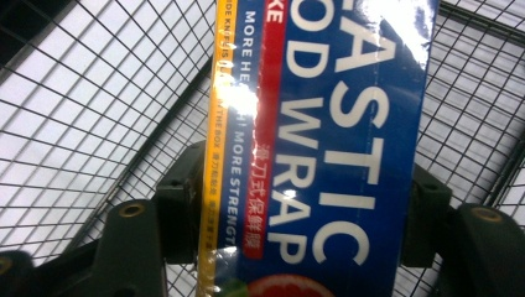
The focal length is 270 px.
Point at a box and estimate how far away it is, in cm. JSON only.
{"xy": [320, 63], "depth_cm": 5.5}
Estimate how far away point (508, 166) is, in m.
0.157
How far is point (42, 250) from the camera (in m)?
0.169
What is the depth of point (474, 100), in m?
0.168
